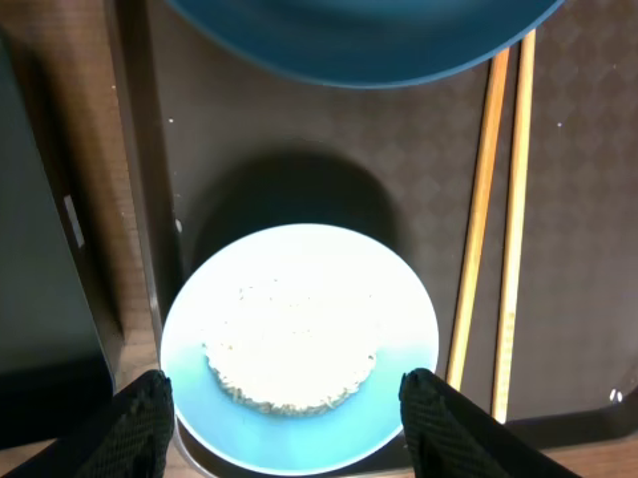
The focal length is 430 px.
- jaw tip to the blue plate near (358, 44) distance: 154 mm
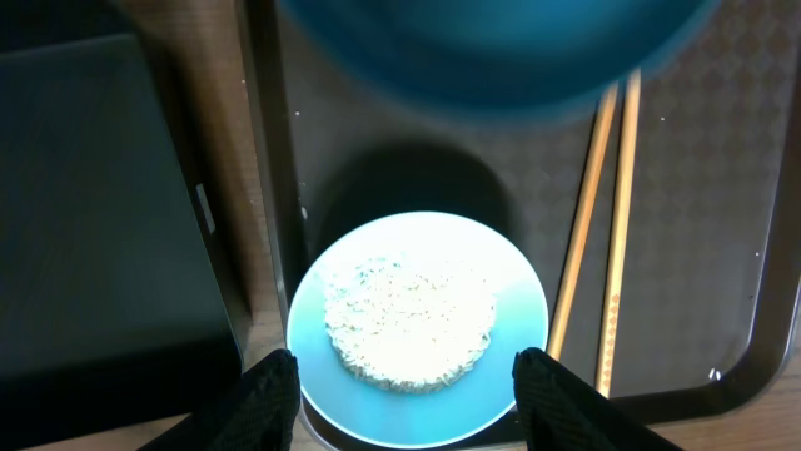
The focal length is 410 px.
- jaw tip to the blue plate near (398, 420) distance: 138 mm
